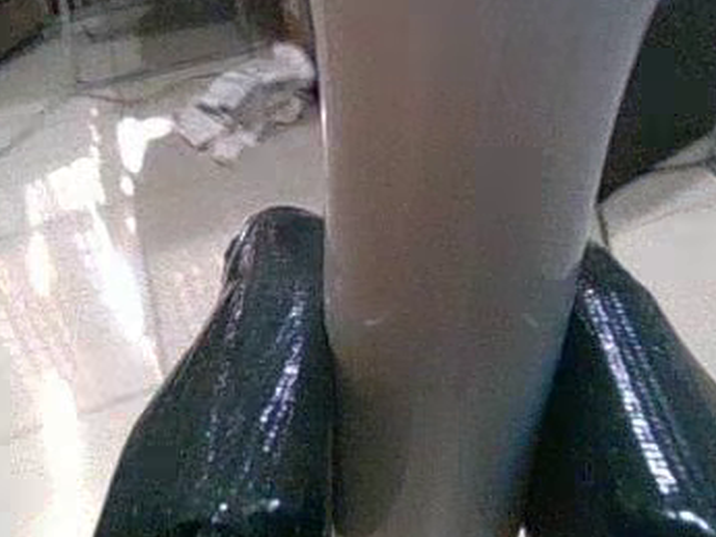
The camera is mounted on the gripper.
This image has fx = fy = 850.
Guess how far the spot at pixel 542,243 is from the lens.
63 mm

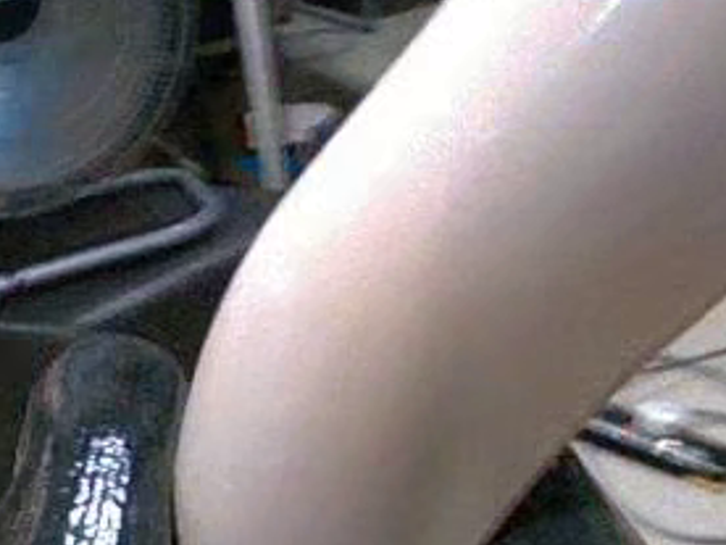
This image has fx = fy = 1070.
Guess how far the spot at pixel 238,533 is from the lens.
63 mm

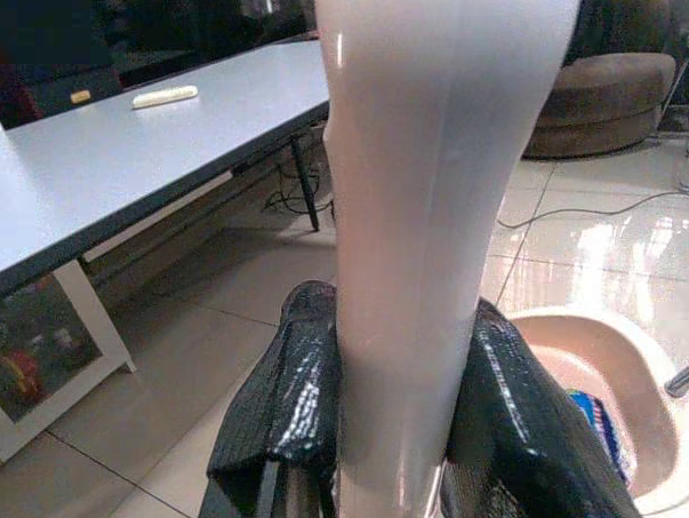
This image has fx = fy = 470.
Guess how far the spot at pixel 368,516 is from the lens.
87 mm

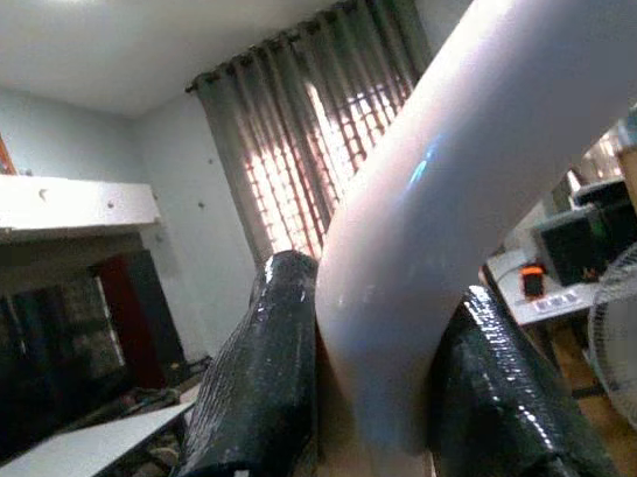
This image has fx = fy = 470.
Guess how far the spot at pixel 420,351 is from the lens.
65 mm

